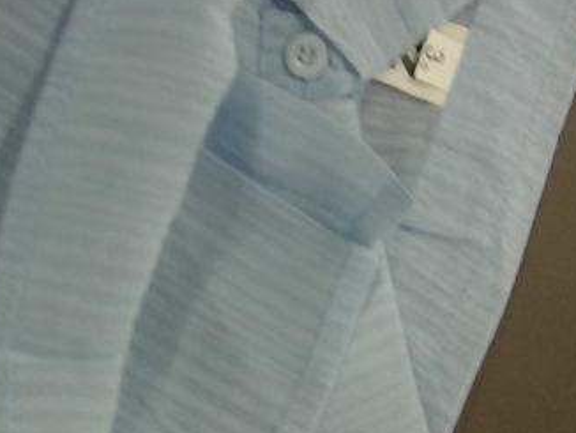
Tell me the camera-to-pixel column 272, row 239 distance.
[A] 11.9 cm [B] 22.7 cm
[B]
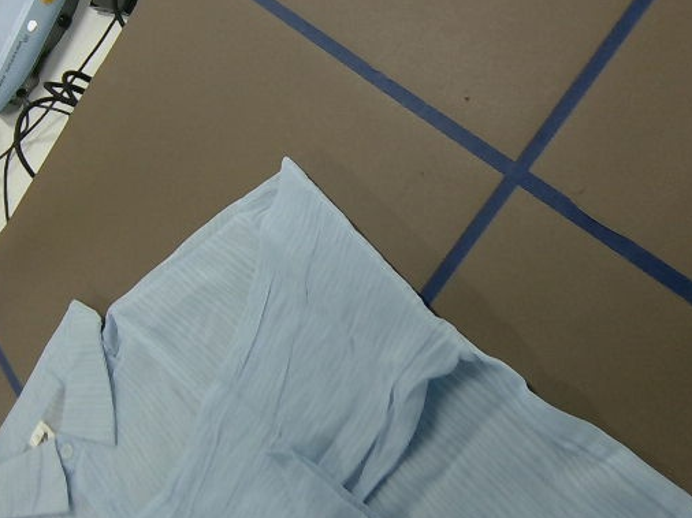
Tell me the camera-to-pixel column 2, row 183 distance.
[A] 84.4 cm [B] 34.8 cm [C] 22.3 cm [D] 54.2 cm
[A]
